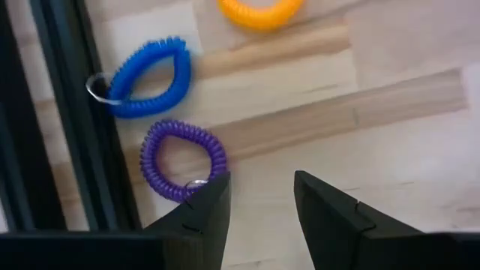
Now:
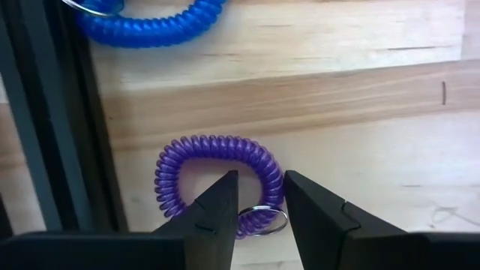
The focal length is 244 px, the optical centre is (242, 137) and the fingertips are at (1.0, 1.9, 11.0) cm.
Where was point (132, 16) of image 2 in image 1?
[136, 98]
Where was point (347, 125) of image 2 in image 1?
[287, 148]
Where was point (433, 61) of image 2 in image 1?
[340, 95]
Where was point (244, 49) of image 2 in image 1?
[208, 107]
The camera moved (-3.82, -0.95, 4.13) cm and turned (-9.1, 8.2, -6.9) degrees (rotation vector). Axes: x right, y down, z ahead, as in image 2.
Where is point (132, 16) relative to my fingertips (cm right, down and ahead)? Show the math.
Match in image 1: (136, 98)
Lens distortion: small
Corrected for the turn = (136, 98) rotated by (9.1, -8.2, 6.9) degrees = (94, 35)
Disparity in x = 94 - 132 = -38 px
Pixels from centre = 94 - 242 = -148 px
Depth = (focal length × move right - pixels from centre × move ahead) / disparity = (244 × (-3.82) - (-148) × 4.13) / (-38) = (-932.08 - (-611.24)) / (-38) = -320.84 / (-38) = 8.4 cm
Right of the camera = (x - centre x) × depth / focal length = (132 - 242) × 8.4 / 244 = -3.8 cm
Down from the camera = (y - centre y) × depth / focal length = (16 - 137) × 8.4 / 244 = -4.2 cm
Offset = (right, down, depth) - fingertips = (-3.8, -4.2, 8.4) - (1.0, 1.9, 11.0) = (-4.8, -6.1, -2.6) cm
Between the fingers? no
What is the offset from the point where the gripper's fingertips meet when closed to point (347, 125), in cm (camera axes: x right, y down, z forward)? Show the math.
Match in image 1: (287, 148)
Lens distortion: small
Corrected for the turn = (287, 148) rotated by (9.1, -8.2, 6.9) degrees = (252, 112)
Disparity in x = 252 - 347 = -95 px
Pixels from centre = 252 - 242 = 10 px
Depth = (focal length × move right - pixels from centre × move ahead) / disparity = (244 × (-3.82) - 10 × 4.13) / (-95) = (-932.08 - 41.3) / (-95) = -973.38 / (-95) = 10.2 cm
Right of the camera = (x - centre x) × depth / focal length = (347 - 242) × 10.2 / 244 = 4.4 cm
Down from the camera = (y - centre y) × depth / focal length = (125 - 137) × 10.2 / 244 = -0.5 cm
Offset = (right, down, depth) - fingertips = (4.4, -0.5, 10.2) - (1.0, 1.9, 11.0) = (3.4, -2.4, -0.8) cm
Between the fingers? no
